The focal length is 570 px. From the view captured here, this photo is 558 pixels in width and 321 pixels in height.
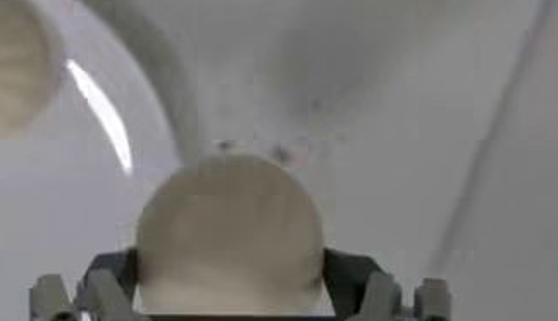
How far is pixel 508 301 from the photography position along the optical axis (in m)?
0.552

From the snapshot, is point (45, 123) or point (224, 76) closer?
point (45, 123)

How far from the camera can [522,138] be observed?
517 millimetres

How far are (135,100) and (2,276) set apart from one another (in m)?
0.154

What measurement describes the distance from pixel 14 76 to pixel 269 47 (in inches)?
7.14

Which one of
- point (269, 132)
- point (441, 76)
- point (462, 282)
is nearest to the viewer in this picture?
point (269, 132)

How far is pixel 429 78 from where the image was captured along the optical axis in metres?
0.474

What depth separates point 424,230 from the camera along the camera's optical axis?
500 mm

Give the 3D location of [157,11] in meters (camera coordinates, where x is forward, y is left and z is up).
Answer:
(0.381, 0.085, 0.104)

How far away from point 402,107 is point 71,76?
261 millimetres

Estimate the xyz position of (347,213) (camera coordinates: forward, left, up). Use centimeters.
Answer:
(47.0, -5.3, -4.2)

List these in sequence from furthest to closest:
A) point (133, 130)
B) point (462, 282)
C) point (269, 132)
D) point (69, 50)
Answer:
1. point (462, 282)
2. point (269, 132)
3. point (133, 130)
4. point (69, 50)

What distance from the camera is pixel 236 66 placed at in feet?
1.349

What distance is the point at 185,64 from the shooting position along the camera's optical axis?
396 mm

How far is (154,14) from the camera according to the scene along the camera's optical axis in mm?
380

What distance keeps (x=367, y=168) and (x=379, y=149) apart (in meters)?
0.018

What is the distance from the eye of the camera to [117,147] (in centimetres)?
37.9

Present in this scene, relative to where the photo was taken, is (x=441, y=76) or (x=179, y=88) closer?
(x=179, y=88)

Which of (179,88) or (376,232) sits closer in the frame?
(179,88)

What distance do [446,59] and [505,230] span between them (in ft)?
0.549

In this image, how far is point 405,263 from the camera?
50.0 cm

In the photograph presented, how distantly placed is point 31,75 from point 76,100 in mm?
33

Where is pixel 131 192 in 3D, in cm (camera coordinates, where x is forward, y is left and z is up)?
(38.8, 10.4, -2.2)
